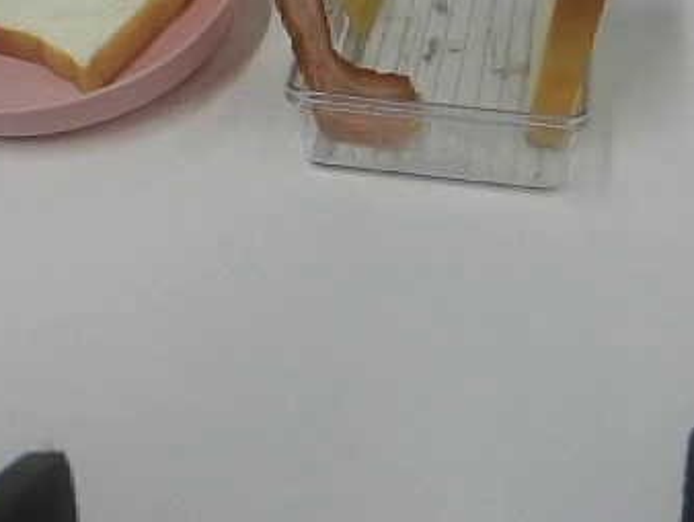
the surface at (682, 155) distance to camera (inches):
18.8
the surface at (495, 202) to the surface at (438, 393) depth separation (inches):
2.4
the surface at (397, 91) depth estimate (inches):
18.6
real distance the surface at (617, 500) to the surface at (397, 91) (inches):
8.1
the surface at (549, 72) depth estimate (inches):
17.6
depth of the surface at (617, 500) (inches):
14.6
